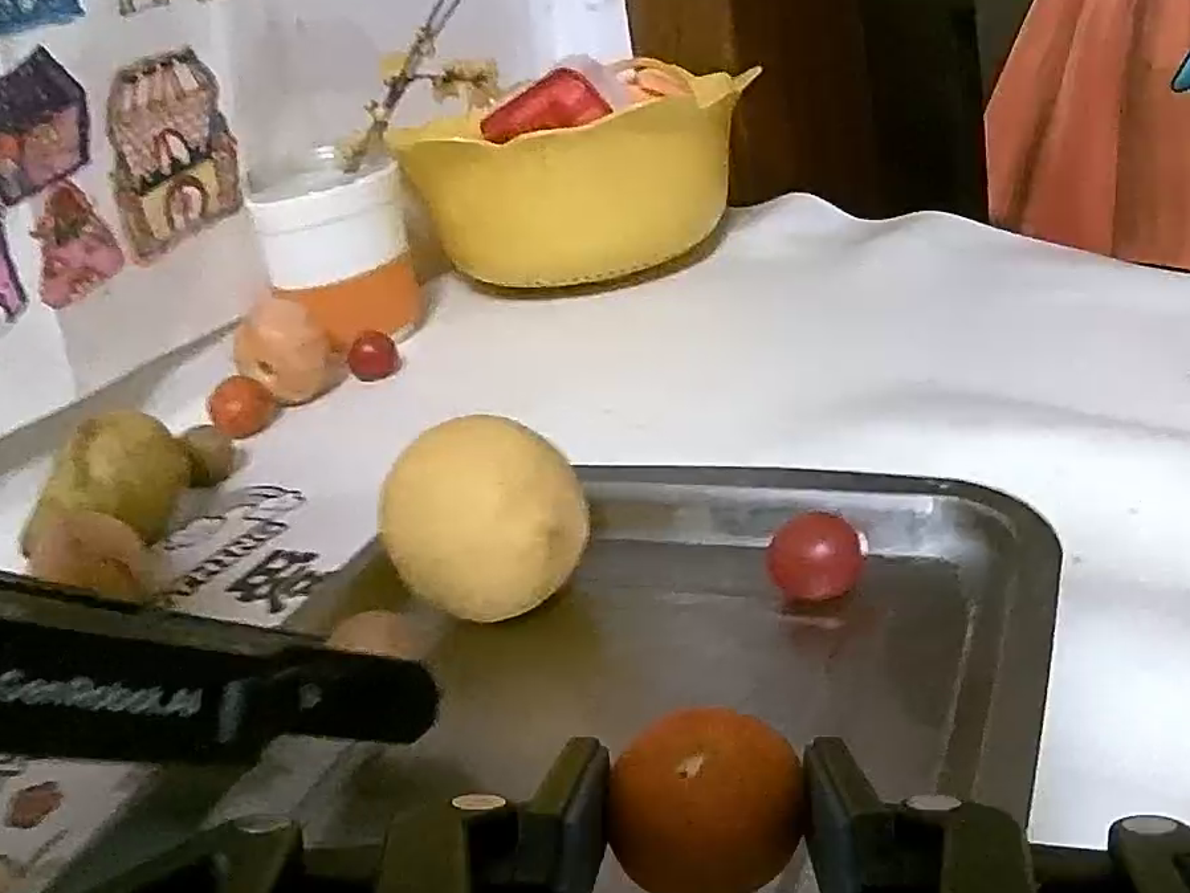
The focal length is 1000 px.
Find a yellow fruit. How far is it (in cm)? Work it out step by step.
Pixel: (484, 517)
Endpoints: (417, 439), (549, 598)
Span in the image = √((549 - 417)² + (598 - 439)²) = 207 px
Real span ≈ 5.7 cm
Distance from the camera = focal length · real span / span in the image = 1000 · 5.7 / 207 = 27.5 cm
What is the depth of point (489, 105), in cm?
50.4
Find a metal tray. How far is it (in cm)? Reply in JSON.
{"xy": [926, 667], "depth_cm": 23.6}
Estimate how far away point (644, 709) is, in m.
0.24
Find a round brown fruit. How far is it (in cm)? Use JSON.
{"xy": [705, 799], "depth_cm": 12.1}
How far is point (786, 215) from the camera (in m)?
0.60
